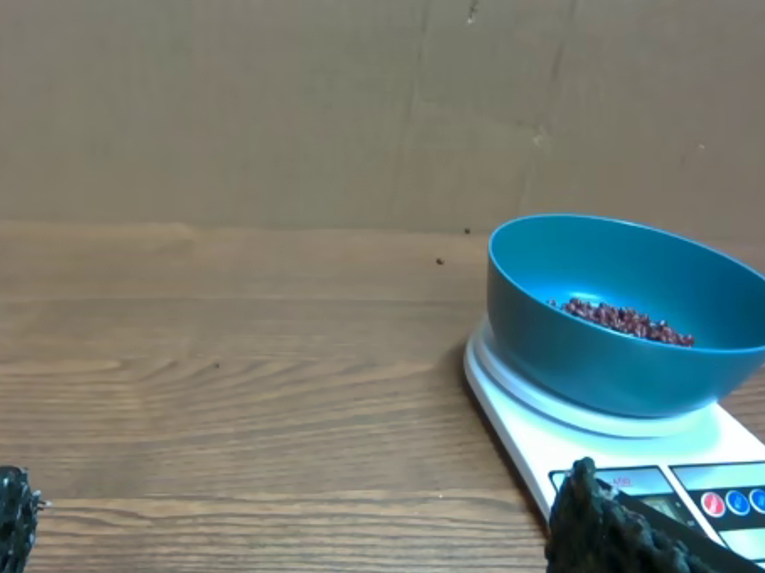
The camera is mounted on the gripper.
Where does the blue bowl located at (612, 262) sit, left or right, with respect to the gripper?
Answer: right
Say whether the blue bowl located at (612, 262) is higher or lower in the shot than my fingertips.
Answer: higher
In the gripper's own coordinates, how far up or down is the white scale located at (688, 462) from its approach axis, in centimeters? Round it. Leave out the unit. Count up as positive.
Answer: -14
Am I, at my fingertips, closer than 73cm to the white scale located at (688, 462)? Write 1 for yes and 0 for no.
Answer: 1
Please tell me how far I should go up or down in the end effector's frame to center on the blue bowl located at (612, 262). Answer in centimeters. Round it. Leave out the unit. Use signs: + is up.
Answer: -8
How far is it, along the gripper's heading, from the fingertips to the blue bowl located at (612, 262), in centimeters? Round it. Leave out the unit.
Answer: 30
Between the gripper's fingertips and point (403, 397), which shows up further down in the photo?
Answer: the gripper's fingertips
